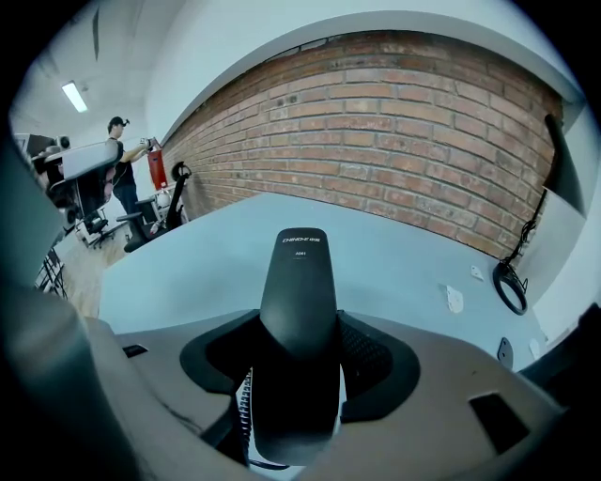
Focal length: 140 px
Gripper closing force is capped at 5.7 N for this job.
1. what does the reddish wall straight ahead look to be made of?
Brick with mortar joints
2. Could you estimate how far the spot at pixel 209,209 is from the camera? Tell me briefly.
1.373 meters from the camera.
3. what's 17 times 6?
102
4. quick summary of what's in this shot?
A fisheye view over a gripper facing a light tabletop and a brick wall, with a person in a dark cap handling something red in the background at left.
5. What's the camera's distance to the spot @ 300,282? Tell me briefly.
Approximately 0.105 meters.
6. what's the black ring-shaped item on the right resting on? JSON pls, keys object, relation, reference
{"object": "black ring-shaped item", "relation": "on", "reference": "light-colored tabletop"}
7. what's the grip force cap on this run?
The grip force is capped at 5.7 N.
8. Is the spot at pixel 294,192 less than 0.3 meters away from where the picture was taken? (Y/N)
N
